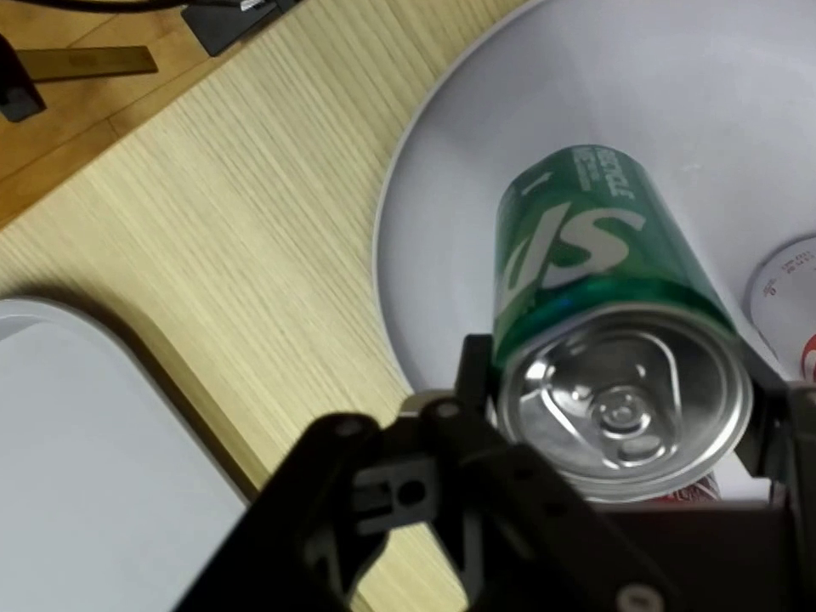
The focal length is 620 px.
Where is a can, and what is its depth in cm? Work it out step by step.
Location: (625, 396)
Edges: (500, 381), (706, 277)
Span in pixels = sqrt((706 - 500)^2 + (381 - 277)^2) = 231 px
True span ≈ 5.3 cm
Depth = focal length * true span / span in pixels = 620 * 5.3 / 231 = 14.2 cm
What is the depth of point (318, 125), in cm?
27.3
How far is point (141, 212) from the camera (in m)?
0.30
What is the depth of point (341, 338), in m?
0.32
